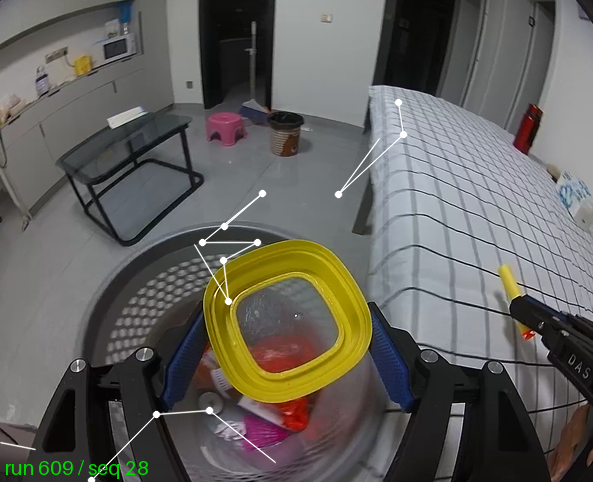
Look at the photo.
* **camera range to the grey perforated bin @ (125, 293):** 205 mm
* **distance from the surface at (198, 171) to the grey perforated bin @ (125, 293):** 1525 mm
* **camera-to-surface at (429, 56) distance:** 2350 mm
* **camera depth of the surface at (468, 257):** 208 mm
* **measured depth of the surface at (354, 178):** 1624 mm
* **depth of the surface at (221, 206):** 1335 mm
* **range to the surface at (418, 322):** 159 mm
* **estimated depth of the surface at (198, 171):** 1552 mm
